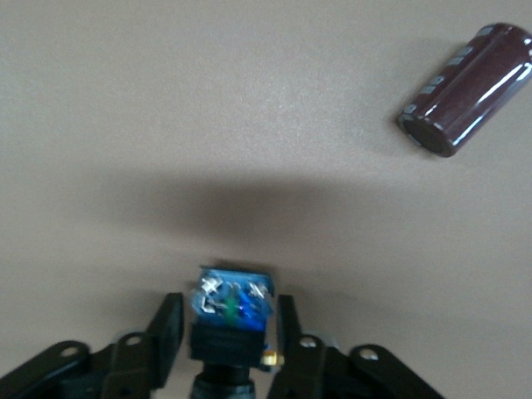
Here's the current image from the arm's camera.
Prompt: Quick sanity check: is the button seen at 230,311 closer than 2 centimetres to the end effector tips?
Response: yep

